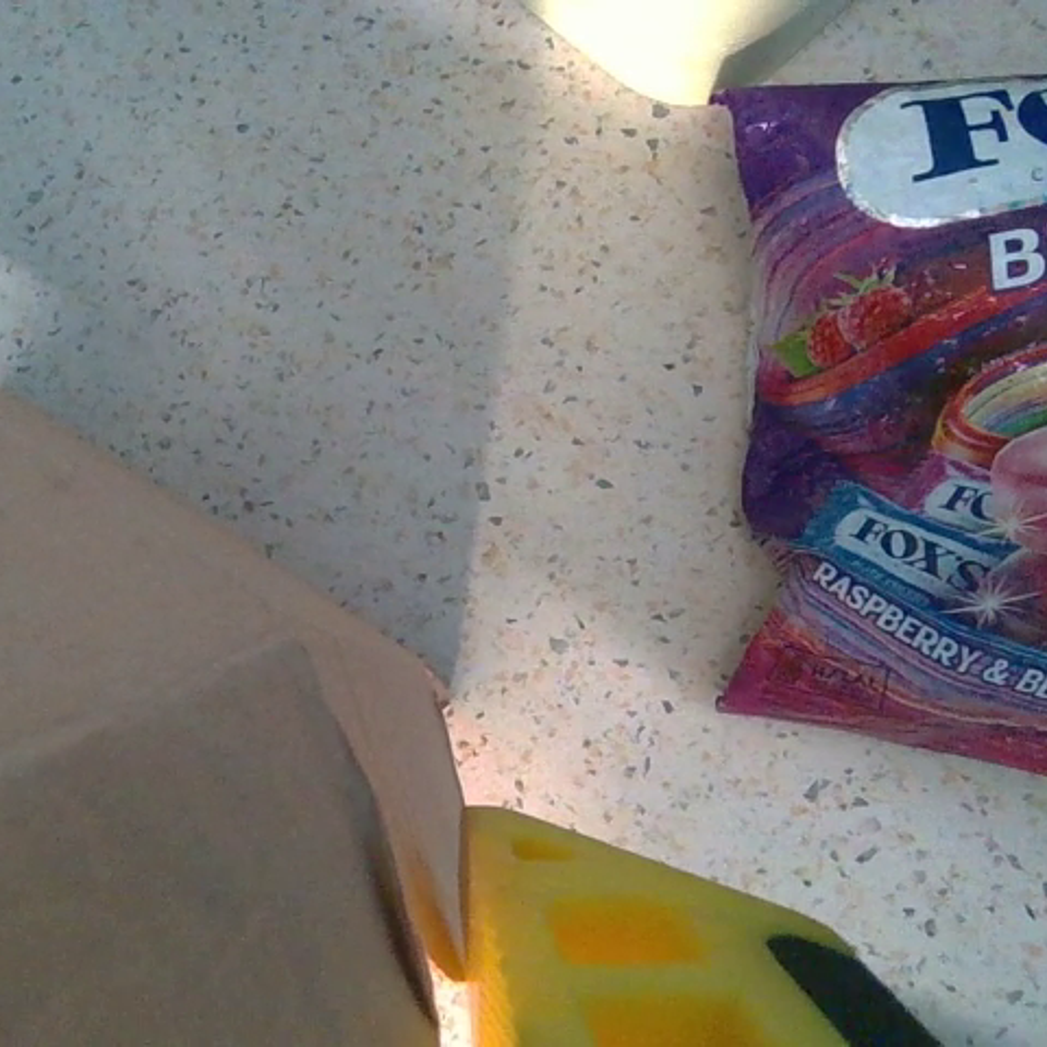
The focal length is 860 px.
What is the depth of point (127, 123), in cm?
23.9
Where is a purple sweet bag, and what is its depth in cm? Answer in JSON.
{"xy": [917, 485], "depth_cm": 16.8}
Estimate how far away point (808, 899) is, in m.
0.180
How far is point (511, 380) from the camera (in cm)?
20.9
